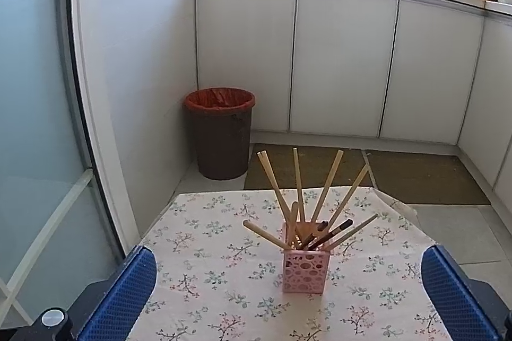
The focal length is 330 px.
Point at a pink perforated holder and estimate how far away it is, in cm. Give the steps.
Location: (304, 268)
Edges: (282, 270), (327, 272)
Size in pixels = sqrt((327 - 282)^2 + (272 - 270)^2) = 45 px
Actual size: about 6.9 cm
Depth = focal length * actual size / size in pixels = 330 * 6.9 / 45 = 50.6 cm
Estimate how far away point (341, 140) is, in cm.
147.2
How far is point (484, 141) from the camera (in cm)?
118.4
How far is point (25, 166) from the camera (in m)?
0.30
